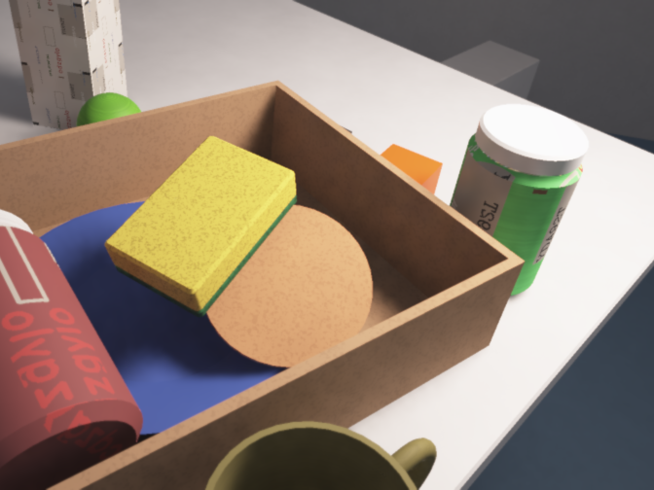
Operator: Looking at this photo, what's the depth of the coaster at (296,293)? A rough figure will do. Tell me briefly.
Robot: 39 cm from the camera.
Operator: In three-dimensional space, how far apart are the coaster at (296,293) and the sponge at (202,225)? A rough figure will do. Tell me briefly.
Robot: ~7 cm
Operator: Depth reading at the sponge at (202,225)? A rough figure will do. Tell me briefly.
Robot: It's roughly 36 cm from the lens.
Operator: Which is the more distant of the surface at (381,161) and the surface at (475,297)? Tell me briefly.
Robot: I'd go with the surface at (381,161).
Operator: Using depth, how far is the surface at (475,297) from the surface at (214,359)? A rough figure will do. Tell me briefly.
Robot: 16 cm
